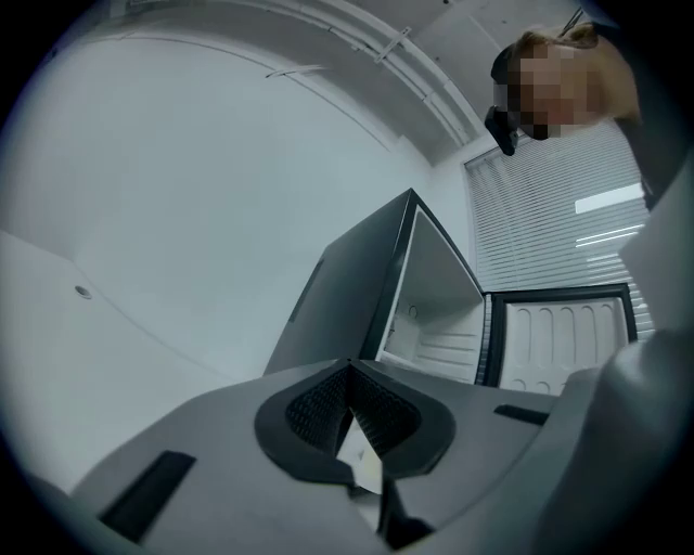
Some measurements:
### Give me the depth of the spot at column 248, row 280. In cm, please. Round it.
Approximately 41 cm.

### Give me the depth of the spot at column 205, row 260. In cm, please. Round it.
Approximately 36 cm.

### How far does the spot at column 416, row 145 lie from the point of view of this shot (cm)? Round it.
Approximately 119 cm.

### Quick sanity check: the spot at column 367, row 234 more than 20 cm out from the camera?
Yes.

